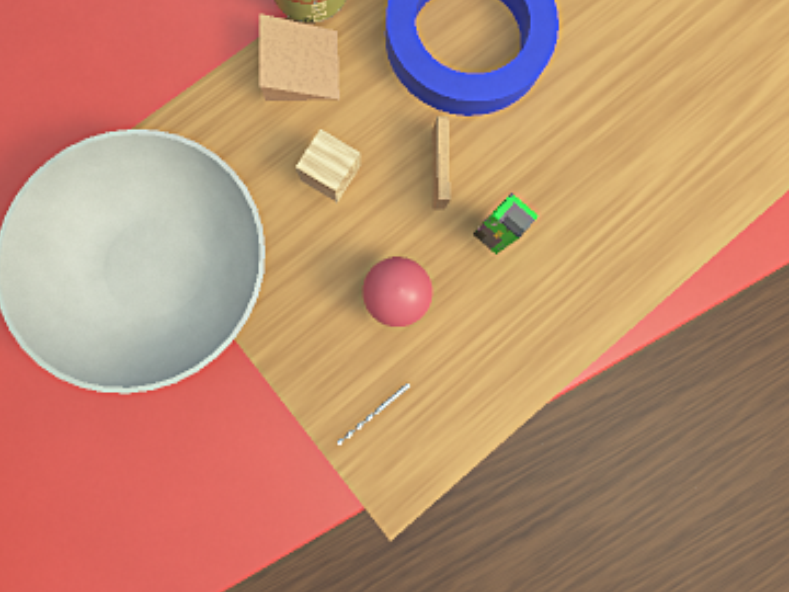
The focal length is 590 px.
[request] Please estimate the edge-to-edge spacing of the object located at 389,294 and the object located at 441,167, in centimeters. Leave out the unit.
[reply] 4.1
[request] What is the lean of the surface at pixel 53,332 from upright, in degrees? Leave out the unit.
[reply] 35
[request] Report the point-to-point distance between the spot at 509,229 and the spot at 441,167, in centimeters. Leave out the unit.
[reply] 6.4
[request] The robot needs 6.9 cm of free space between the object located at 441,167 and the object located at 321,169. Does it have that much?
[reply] no
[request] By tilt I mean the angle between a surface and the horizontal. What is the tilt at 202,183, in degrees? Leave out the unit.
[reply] 50
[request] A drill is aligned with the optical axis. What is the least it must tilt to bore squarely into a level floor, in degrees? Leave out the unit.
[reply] 6
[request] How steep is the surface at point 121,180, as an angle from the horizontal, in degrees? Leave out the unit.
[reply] 45
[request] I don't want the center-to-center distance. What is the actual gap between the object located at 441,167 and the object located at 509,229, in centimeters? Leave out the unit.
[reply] 2.5
